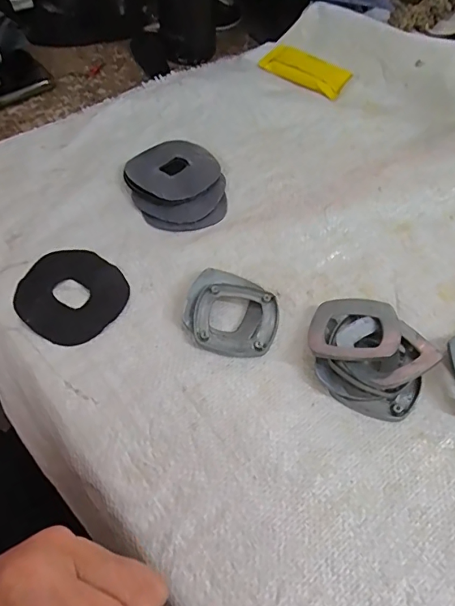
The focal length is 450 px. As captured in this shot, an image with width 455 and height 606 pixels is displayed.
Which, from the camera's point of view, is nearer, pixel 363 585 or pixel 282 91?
pixel 363 585

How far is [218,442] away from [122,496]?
0.219 ft

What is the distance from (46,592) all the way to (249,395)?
176 millimetres

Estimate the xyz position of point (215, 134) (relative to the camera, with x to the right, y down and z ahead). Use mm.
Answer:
(-13, -174, 466)

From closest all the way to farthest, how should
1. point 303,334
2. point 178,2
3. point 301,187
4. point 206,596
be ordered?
1. point 206,596
2. point 303,334
3. point 301,187
4. point 178,2

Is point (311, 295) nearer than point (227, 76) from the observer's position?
Yes

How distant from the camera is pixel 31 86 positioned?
489 millimetres

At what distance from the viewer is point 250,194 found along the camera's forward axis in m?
0.425

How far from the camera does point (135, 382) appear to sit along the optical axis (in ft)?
1.030

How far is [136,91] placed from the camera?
1.640 ft

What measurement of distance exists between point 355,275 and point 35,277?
0.258m

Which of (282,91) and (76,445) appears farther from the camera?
(282,91)

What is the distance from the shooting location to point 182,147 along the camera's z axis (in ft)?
1.465

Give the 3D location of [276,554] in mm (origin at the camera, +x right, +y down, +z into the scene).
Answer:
(29, 147, 263)

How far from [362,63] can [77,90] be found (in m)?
0.327

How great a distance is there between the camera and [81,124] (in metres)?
0.466

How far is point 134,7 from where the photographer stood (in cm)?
59.2

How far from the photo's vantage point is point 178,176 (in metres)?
0.417

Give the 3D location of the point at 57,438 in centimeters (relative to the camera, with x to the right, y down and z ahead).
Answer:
(-11.4, 9.1, 30.3)

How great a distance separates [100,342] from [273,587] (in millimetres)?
192

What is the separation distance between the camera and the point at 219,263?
37.4 centimetres

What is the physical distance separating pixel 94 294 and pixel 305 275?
171 mm

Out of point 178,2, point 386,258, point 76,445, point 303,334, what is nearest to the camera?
point 76,445
